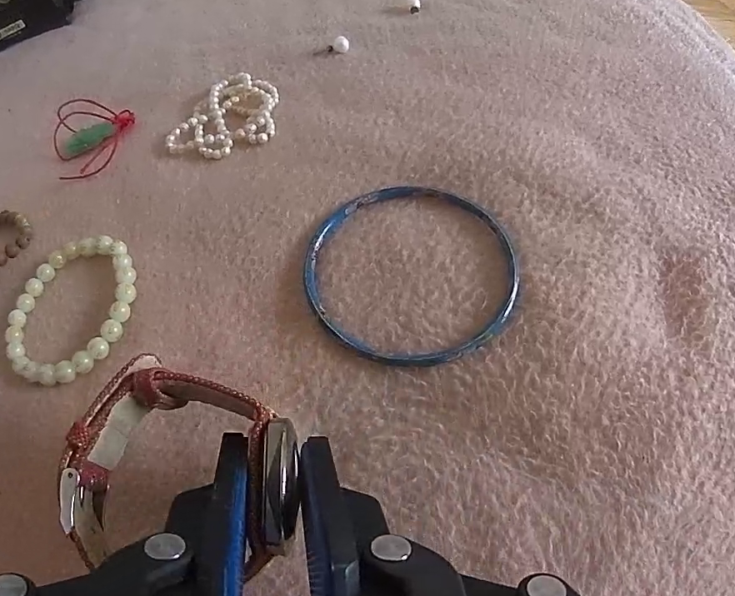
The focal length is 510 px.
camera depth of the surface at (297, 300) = 16.5 centimeters
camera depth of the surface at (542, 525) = 12.4 centimeters
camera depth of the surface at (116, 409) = 10.9 centimeters
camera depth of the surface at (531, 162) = 18.7 centimeters
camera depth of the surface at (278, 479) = 10.0 centimeters
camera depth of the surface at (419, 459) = 13.6 centimeters
